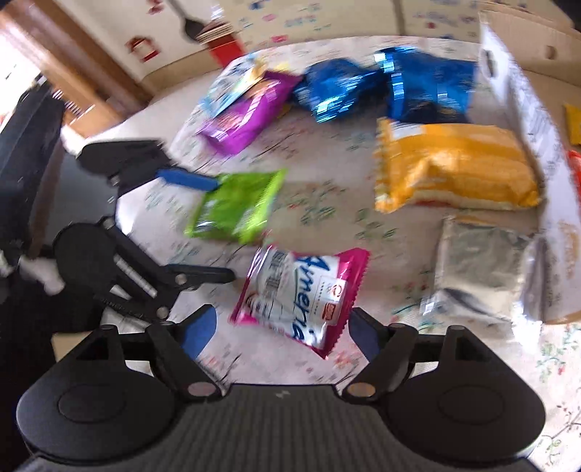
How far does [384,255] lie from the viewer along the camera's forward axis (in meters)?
0.170

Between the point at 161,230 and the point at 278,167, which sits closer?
the point at 278,167

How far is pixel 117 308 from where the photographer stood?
0.133m

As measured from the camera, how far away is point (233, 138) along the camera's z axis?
0.233m

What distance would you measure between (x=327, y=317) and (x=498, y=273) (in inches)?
3.97

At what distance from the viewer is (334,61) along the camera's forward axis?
0.204 m

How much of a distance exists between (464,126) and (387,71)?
0.074m

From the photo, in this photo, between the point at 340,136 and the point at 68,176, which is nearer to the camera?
the point at 68,176

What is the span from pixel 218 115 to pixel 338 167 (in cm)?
13.4

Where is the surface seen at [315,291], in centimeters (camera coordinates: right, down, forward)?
(1.8, 2.4, 14.8)

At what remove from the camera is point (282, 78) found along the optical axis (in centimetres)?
22.8

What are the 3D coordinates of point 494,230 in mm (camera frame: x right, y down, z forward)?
(122, -10, 121)

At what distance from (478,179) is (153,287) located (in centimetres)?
21.3

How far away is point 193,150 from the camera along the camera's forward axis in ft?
0.965

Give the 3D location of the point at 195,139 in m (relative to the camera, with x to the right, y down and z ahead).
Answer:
(-0.108, -0.134, 0.302)

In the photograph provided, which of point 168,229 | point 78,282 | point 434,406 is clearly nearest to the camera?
point 434,406

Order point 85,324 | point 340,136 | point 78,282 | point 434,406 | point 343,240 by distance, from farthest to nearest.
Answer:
point 85,324 > point 340,136 > point 343,240 > point 78,282 > point 434,406

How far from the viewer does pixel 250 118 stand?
234 millimetres

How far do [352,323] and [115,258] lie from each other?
0.141 metres

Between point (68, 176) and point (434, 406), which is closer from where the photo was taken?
point (434, 406)

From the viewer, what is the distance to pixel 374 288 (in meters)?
0.165

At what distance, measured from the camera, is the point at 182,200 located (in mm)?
266

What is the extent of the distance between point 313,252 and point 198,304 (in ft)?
0.345
